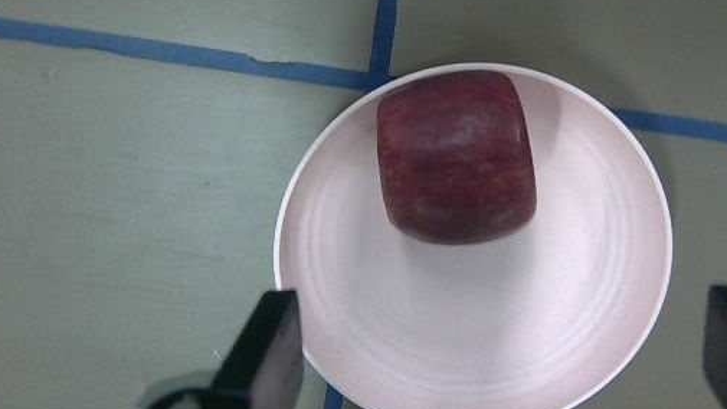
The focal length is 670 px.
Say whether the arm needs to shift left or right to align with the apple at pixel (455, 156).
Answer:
left
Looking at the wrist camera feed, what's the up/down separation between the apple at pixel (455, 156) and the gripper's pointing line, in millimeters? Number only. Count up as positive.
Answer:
+10
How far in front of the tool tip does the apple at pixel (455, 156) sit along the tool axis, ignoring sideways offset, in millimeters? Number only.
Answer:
108
